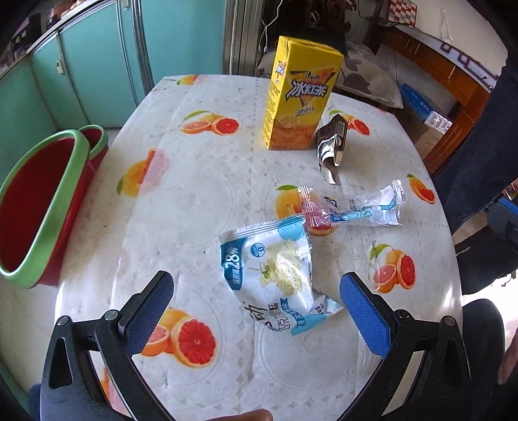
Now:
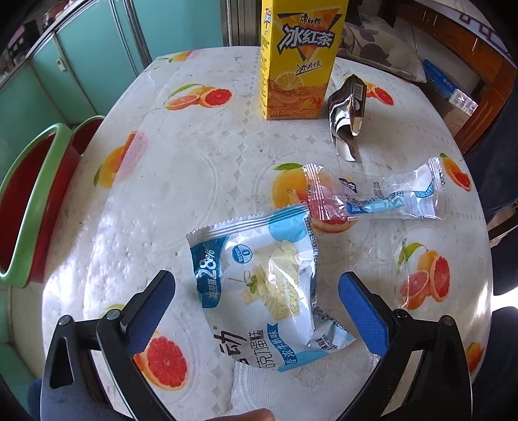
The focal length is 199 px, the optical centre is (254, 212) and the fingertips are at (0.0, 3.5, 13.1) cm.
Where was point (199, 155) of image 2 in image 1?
[217, 175]
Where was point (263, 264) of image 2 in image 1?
[273, 257]
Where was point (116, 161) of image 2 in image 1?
[139, 173]
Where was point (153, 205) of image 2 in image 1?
[181, 213]
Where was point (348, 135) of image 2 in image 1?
[331, 164]
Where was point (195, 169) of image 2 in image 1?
[215, 186]
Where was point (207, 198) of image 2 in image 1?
[227, 209]
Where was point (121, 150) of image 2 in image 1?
[143, 164]
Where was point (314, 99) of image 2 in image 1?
[306, 134]
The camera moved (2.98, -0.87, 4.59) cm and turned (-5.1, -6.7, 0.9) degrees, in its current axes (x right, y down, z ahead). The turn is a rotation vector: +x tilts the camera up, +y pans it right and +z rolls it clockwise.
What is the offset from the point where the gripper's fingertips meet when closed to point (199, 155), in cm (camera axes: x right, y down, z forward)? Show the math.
Same point in image 1: (217, 175)
Lens distortion: small
With the camera's turn undone = (217, 175) rotated by (5.1, 6.7, -0.9) degrees = (239, 157)
Disparity in x = 239 - 199 = 40 px
Pixels from centre = 239 - 254 = -15 px
Depth = (focal length * move right - pixels from centre * move ahead) / disparity = (199 * 2.98 - (-15) * 4.59) / 40 = (593.02 - (-68.85)) / 40 = 661.87 / 40 = 16.5 cm
Right of the camera ~ -4.9 cm
Down from the camera ~ -5.1 cm
From the fingertips = (right, down, depth) - fingertips = (-4.9, -5.1, 16.5) - (0.0, 3.5, 13.1) = (-4.9, -8.6, 3.4) cm
Between the fingers? no
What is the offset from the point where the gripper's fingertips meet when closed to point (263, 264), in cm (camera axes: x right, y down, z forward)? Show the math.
Same point in image 1: (273, 257)
Lens distortion: small
With the camera's turn undone = (273, 257) rotated by (5.1, 6.7, -0.9) degrees = (297, 239)
Disparity in x = 297 - 263 = 34 px
Pixels from centre = 297 - 254 = 43 px
Depth = (focal length * move right - pixels from centre * move ahead) / disparity = (199 * 2.98 - 43 * 4.59) / 34 = (593.02 - 197.37) / 34 = 395.65 / 34 = 11.6 cm
Right of the camera = (x - centre x) * depth / focal length = (263 - 254) * 11.6 / 199 = 0.5 cm
Down from the camera = (y - centre y) * depth / focal length = (264 - 212) * 11.6 / 199 = 3.0 cm
From the fingertips = (right, down, depth) - fingertips = (0.5, 3.0, 11.6) - (0.0, 3.5, 13.1) = (0.5, -0.5, -1.5) cm
Between the fingers? yes
